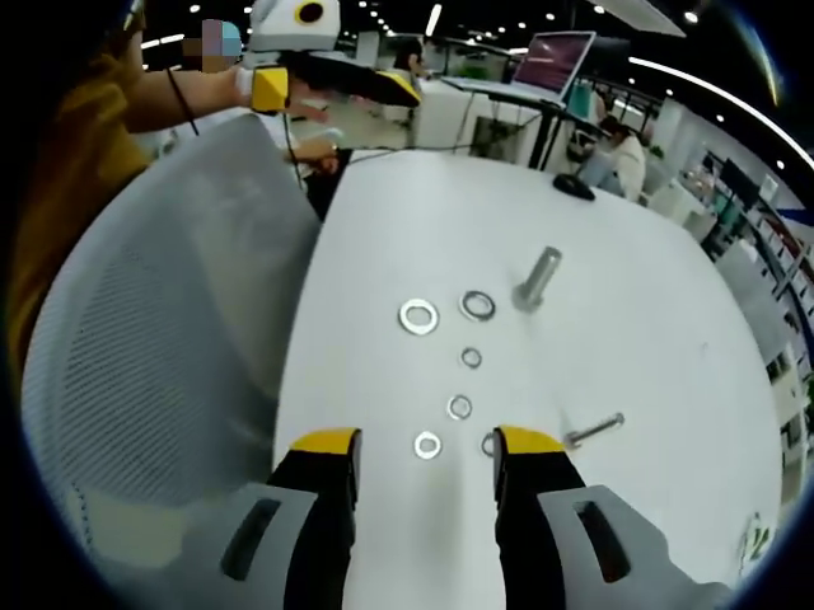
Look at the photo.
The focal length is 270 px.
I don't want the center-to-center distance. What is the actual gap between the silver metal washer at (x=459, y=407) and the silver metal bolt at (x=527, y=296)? approx. 11.0 centimetres
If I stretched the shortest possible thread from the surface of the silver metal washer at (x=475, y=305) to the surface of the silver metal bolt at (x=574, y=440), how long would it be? approx. 12.4 centimetres
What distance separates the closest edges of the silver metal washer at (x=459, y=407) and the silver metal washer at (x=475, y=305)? approx. 7.2 centimetres
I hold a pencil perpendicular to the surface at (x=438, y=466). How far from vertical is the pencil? approx. 0°
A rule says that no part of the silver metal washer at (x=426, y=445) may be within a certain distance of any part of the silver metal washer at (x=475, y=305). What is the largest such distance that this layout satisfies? approx. 10.7 centimetres
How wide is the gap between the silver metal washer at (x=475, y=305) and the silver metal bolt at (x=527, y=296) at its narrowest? approx. 2.4 centimetres
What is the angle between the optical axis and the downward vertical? approx. 39°
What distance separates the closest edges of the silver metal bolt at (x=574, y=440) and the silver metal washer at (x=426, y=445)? approx. 10.2 centimetres
